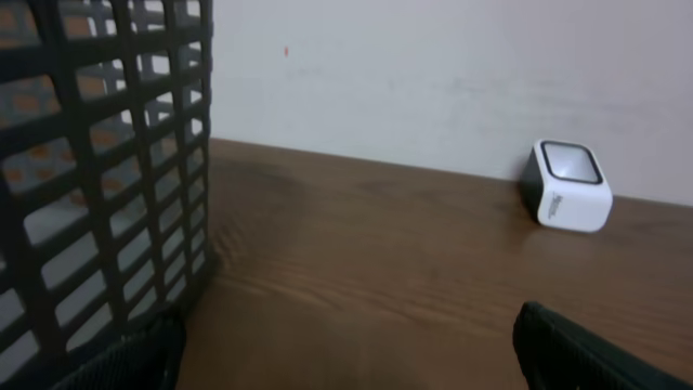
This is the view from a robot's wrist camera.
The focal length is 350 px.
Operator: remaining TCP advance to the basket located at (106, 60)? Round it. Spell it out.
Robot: eight centimetres
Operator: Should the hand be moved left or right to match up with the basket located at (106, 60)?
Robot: left
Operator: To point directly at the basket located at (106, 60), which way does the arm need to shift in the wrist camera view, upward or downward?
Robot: up
